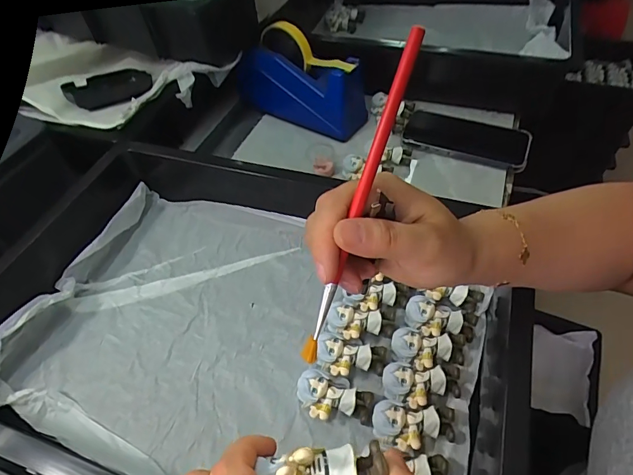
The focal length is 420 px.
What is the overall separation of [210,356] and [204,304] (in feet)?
0.190

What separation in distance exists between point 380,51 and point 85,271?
1.550 feet

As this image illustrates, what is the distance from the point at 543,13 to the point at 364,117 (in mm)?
352

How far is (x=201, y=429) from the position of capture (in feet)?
1.158

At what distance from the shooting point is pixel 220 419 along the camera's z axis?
1.174ft

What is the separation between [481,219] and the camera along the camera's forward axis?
26.9 cm

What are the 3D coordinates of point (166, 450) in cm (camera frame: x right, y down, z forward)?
(-12.2, 17.3, 34.2)

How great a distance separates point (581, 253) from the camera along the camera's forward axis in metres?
0.276

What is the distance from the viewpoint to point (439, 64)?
584 millimetres

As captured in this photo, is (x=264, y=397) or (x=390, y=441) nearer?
(x=390, y=441)

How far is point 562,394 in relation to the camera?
103.7cm

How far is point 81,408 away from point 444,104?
0.588m

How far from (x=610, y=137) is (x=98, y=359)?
4.182 ft

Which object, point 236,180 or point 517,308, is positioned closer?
point 517,308

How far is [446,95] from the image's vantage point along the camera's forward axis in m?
0.627

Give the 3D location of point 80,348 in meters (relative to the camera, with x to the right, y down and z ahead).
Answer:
(-0.229, 0.108, 0.408)

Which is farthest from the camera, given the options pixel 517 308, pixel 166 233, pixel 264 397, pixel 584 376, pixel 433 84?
pixel 584 376

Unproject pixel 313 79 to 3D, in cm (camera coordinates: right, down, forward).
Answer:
(-0.4, -21.3, 56.3)

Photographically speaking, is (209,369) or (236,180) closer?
(209,369)

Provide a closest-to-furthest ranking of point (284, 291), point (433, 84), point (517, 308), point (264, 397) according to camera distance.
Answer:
point (517, 308) < point (264, 397) < point (284, 291) < point (433, 84)

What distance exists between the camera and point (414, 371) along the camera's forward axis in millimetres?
356

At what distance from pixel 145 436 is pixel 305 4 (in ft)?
2.106

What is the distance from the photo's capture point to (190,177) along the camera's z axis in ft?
1.523
